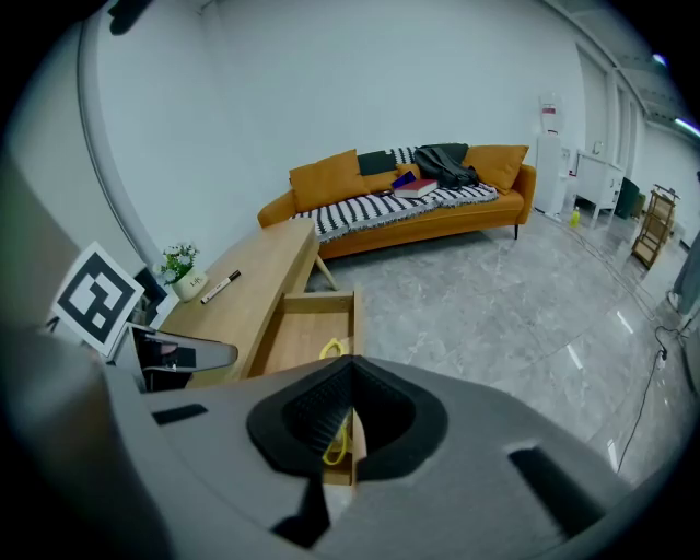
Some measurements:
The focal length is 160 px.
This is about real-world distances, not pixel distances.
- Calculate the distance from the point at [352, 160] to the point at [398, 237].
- Around 68.0 centimetres
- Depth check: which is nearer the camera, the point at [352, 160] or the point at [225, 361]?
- The point at [225, 361]
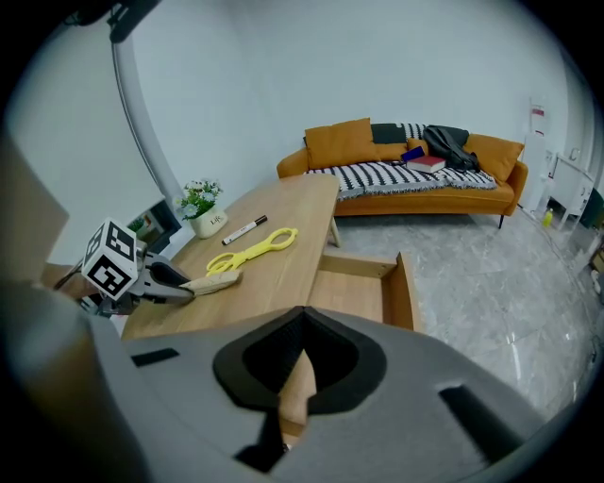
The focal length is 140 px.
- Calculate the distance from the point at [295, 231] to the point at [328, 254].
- Around 9.0 centimetres
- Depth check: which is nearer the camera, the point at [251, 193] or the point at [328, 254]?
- The point at [328, 254]
